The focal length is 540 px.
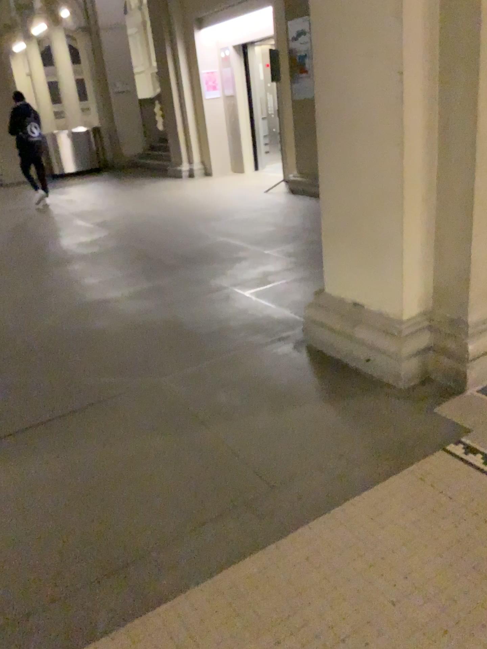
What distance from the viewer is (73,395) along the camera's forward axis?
2.72 m

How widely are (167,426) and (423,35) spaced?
6.12ft

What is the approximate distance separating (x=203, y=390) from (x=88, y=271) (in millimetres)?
2584

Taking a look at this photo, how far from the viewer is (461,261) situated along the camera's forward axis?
232cm

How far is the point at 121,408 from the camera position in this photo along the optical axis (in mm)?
2561

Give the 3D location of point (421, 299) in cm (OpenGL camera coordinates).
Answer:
(81, 8, -246)

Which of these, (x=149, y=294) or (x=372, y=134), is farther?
(x=149, y=294)

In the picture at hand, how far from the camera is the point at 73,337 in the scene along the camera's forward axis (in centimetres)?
344

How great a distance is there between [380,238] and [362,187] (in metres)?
0.24

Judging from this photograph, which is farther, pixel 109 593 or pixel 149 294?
pixel 149 294

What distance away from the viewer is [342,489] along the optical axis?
6.12 ft

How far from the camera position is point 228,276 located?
13.9ft

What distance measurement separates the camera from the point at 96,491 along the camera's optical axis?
201 cm

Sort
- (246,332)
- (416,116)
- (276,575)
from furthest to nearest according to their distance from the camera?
(246,332), (416,116), (276,575)

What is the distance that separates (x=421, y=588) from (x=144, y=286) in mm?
3205

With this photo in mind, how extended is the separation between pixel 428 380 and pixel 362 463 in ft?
2.20

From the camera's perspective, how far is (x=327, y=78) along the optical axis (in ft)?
7.89

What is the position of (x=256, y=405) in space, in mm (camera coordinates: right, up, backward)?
(62, -398, -2455)

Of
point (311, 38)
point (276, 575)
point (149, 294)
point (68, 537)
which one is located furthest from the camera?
point (149, 294)

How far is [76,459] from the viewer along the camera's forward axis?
7.27 feet

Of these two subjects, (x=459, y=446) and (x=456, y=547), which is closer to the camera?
(x=456, y=547)

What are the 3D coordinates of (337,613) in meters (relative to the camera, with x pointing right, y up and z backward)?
(0.25, -0.77, -1.42)

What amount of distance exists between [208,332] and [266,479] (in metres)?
1.43
